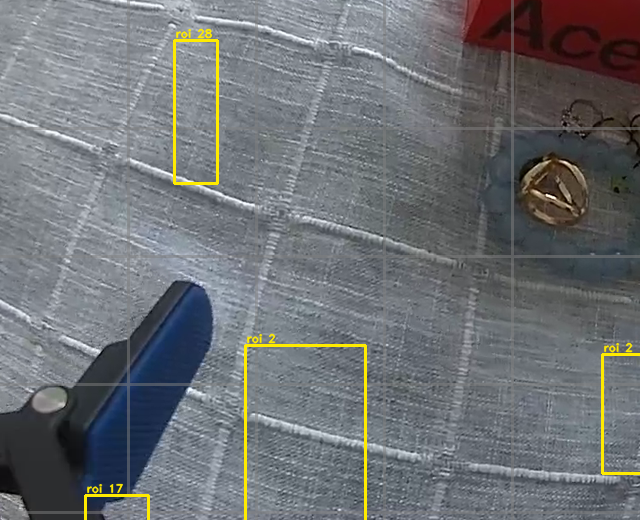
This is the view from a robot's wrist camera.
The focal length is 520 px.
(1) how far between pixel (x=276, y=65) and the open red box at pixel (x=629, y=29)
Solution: 14.0 centimeters.
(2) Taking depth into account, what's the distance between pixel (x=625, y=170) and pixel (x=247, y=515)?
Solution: 18.0 centimeters.
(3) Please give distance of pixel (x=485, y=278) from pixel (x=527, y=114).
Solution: 7.0 centimeters.
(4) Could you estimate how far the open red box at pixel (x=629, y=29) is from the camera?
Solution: 16.2 centimeters.
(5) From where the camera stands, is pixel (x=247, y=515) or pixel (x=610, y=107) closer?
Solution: Pixel (x=247, y=515).
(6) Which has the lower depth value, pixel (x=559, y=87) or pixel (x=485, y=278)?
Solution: Pixel (x=485, y=278).
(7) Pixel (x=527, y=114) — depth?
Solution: 18.3 centimeters.
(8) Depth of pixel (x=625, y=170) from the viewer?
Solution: 17.5 centimeters.
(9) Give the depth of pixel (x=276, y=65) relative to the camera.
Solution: 18.7 centimeters.
